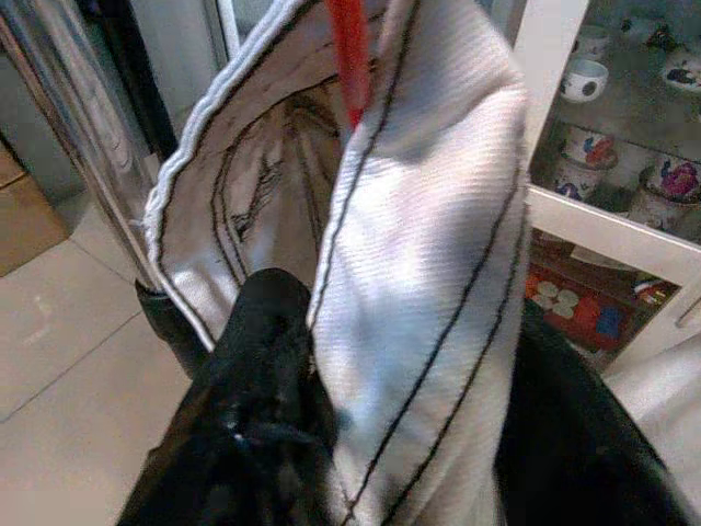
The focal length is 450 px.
Comparing the spot at (x=555, y=19) and the jacket seen at (x=427, y=252), the smaller distance from the camera belongs to the jacket seen at (x=427, y=252).
Measured from the camera, the spot at (x=696, y=95) is 51.2 cm away.
From the jacket seen at (x=427, y=252) to the spot at (x=657, y=153) it is 66.6 cm.
The spot at (x=618, y=235) and the spot at (x=555, y=19) are 28.3 cm apart.
The estimated depth of the spot at (x=474, y=126) from the camera is 5.9 cm.
